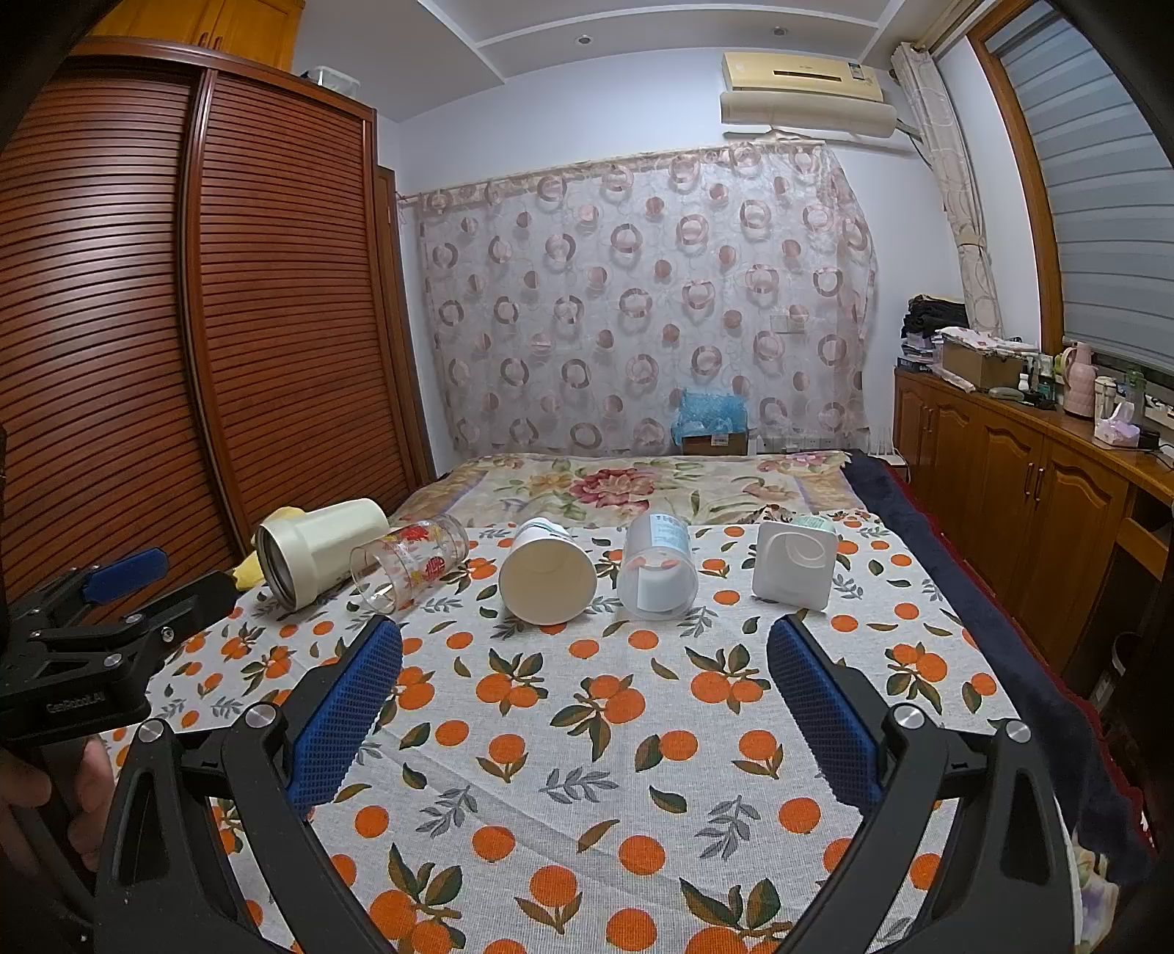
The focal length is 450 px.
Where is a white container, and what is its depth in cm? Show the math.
Position in the image: (658, 574)
Endpoints: (622, 559), (697, 574)
Span in the image = sqrt((697 - 622)^2 + (574 - 559)^2) = 76 px
Real span ≈ 5.5 cm
Distance = focal length * real span / span in the image = 450 * 5.5 / 76 = 32.6 cm
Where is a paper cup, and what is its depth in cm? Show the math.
Position in the image: (548, 577)
Endpoints: (529, 622), (568, 532)
Span in the image = sqrt((568 - 529)^2 + (622 - 532)^2) = 98 px
Real span ≈ 7.4 cm
Distance = focal length * real span / span in the image = 450 * 7.4 / 98 = 34.0 cm
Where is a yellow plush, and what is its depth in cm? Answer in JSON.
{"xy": [246, 574], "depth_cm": 55.5}
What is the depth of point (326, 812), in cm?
17.1
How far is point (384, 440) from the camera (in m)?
1.339
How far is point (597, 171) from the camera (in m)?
1.779
